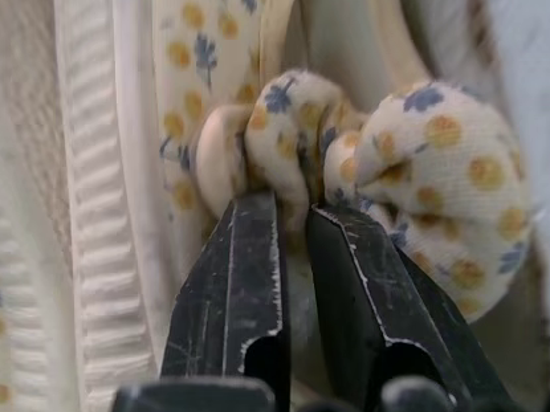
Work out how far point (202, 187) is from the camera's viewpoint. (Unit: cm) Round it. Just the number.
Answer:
10
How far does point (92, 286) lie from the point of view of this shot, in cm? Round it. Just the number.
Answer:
10
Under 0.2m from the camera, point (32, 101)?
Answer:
Yes
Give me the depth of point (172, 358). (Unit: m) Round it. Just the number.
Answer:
0.06
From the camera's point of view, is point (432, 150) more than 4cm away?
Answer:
Yes
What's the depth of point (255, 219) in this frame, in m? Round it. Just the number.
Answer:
0.09
